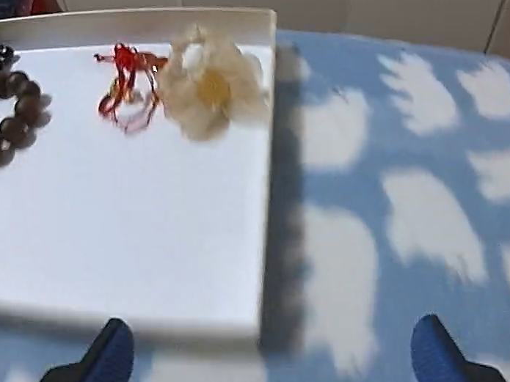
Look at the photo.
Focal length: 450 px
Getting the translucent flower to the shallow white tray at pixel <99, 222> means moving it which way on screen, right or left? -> left
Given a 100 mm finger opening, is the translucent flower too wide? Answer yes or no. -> no
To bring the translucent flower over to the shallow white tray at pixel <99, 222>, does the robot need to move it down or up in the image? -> down
